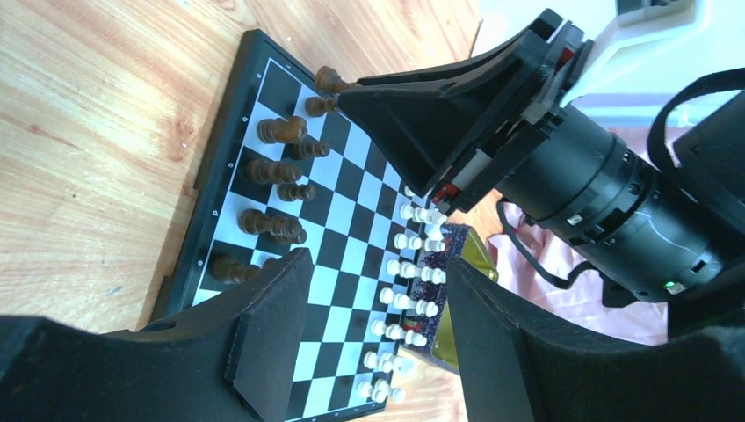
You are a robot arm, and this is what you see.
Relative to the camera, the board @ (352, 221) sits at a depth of 34.5 cm.
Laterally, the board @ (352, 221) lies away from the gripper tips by 2.6 cm left.
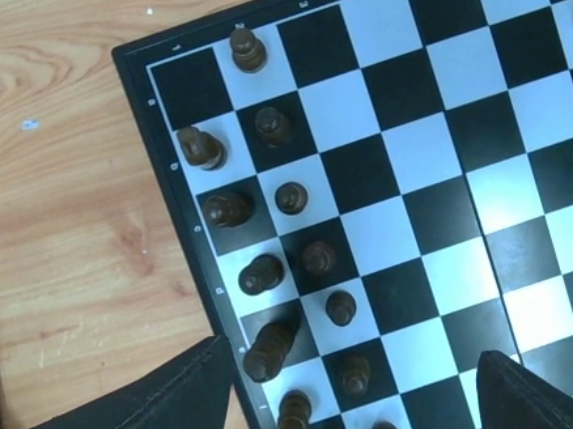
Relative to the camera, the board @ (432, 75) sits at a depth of 27.1 cm.
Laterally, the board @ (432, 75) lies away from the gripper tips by 3.5 cm right.
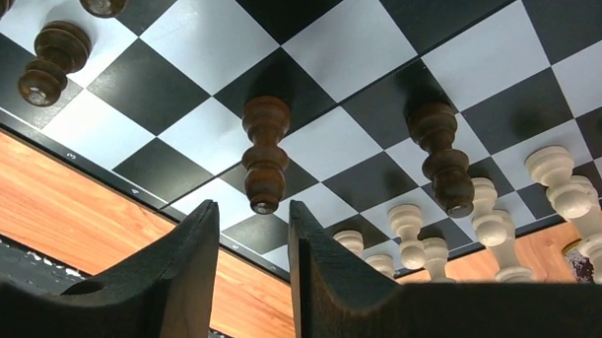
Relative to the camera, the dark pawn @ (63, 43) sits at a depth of 12.6 cm.
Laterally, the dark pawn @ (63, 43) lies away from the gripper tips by 5.6 cm left.
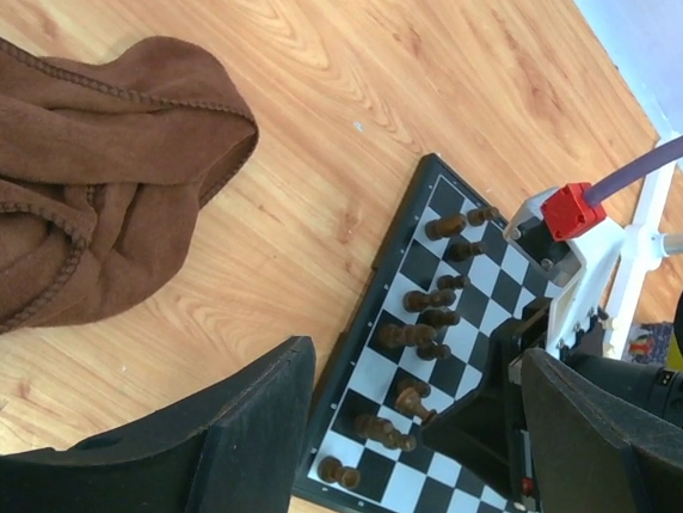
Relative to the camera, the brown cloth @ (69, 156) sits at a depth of 25.1 cm.
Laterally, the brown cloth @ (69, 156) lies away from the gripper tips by 17.4 cm left.
